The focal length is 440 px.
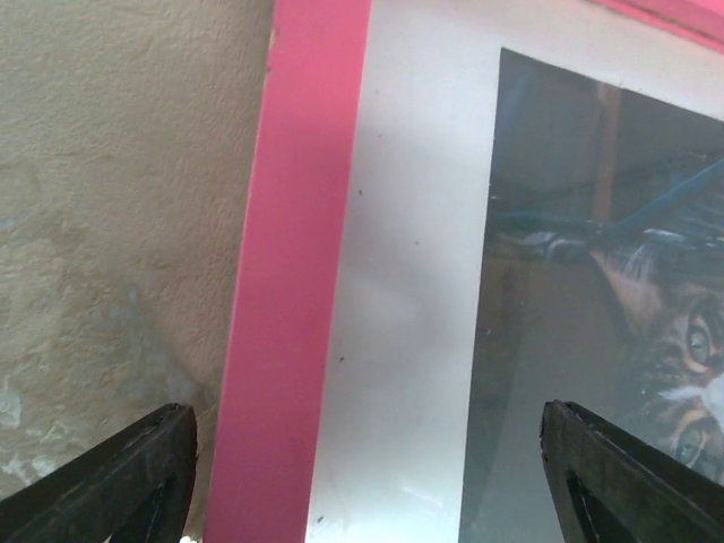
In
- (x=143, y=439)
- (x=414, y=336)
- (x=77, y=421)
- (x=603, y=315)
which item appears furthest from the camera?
(x=603, y=315)

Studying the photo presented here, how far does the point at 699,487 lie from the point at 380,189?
8.8 centimetres

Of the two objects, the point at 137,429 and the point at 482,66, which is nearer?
the point at 137,429

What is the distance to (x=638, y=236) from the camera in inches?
5.73

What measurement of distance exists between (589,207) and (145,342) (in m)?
0.134

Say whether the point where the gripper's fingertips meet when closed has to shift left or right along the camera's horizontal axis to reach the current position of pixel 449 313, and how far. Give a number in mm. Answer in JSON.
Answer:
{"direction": "right", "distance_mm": 23}

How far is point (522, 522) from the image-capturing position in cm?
12.8

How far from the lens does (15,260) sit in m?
0.095

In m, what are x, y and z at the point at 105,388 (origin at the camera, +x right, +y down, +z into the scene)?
(-0.058, 0.026, 0.099)

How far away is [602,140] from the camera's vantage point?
14.2cm

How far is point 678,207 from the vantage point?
152 mm

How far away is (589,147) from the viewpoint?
0.462ft

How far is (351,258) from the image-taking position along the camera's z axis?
11.4 cm

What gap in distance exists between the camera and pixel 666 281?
0.149 metres

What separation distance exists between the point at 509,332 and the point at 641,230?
62mm

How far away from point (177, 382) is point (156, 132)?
6.0cm

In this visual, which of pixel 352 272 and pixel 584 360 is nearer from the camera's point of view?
pixel 352 272

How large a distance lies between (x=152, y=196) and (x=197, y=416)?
2.10 inches

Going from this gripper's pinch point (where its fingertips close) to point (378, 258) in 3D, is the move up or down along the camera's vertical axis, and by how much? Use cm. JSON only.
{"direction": "up", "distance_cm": 3.8}

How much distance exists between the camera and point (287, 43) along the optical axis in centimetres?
10.5

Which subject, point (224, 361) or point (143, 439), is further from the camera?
point (224, 361)

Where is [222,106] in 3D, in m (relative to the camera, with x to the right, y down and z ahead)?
(-0.035, -0.041, 0.109)

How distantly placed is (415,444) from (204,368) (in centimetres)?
5.9

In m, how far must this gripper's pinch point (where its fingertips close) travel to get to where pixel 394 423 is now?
0.025

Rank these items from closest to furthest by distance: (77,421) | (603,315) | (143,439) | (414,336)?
(143,439)
(77,421)
(414,336)
(603,315)

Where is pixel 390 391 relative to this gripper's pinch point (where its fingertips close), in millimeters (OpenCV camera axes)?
(6, -2, 22)

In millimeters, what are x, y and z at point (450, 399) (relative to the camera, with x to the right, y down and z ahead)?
(24, 35, 123)
